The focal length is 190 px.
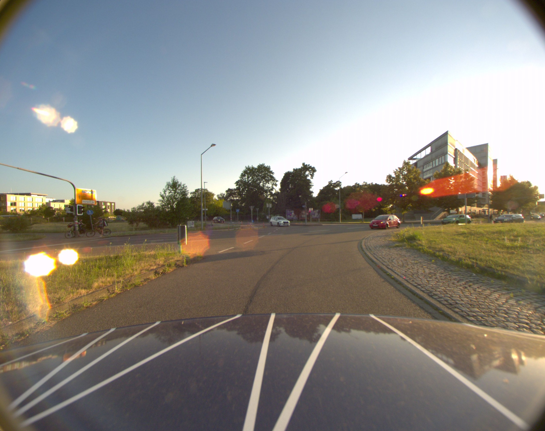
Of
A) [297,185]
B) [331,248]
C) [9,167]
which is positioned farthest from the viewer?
[297,185]

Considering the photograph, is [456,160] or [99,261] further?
[456,160]

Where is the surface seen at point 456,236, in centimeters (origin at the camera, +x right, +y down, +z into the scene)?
(1010, 105, 1056)

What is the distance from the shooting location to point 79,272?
17.2 feet

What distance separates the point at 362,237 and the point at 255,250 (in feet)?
26.3

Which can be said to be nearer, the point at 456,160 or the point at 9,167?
the point at 9,167

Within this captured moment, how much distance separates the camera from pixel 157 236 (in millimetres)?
18694

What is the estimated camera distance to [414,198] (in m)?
38.9

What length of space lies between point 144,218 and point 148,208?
57.4 inches

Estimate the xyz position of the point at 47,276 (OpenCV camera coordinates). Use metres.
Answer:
(-5.72, 1.49, 4.84)

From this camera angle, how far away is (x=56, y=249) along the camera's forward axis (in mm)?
11882

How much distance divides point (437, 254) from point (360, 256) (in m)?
2.40

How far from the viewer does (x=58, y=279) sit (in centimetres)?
470

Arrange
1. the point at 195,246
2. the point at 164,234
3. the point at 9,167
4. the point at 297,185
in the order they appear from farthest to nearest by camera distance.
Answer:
the point at 297,185
the point at 164,234
the point at 9,167
the point at 195,246

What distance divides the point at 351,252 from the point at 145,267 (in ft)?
25.0

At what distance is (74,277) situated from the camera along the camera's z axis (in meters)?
4.85

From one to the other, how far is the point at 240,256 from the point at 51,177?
1953 cm

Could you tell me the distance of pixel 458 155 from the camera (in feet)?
232

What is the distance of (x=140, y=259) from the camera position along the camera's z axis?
21.6 ft

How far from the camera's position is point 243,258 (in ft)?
24.8

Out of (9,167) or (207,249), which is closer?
(207,249)

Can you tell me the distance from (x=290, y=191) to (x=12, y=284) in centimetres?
5721

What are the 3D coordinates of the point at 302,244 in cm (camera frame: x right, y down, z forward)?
(162, 152, 1083)
